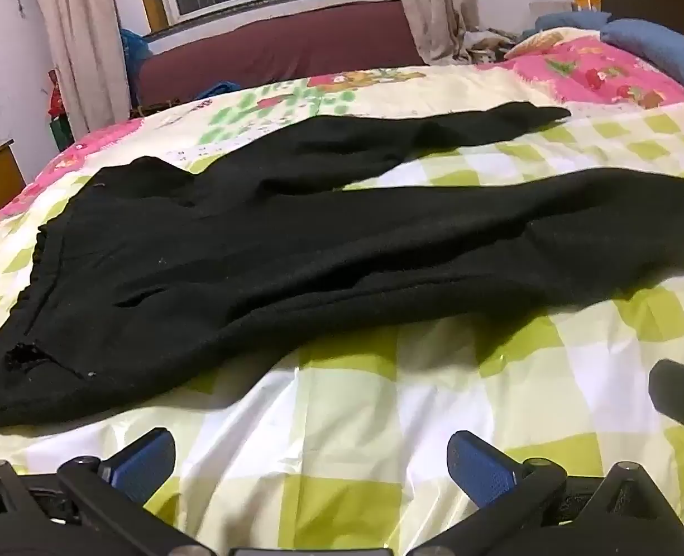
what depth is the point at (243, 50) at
Close to 76.8 inches.
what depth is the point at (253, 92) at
Close to 44.4 inches.
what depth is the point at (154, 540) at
Close to 2.2 inches.
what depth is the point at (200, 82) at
Close to 79.0 inches.
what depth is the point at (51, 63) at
Close to 75.2 inches.
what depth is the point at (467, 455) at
Close to 4.5 inches.
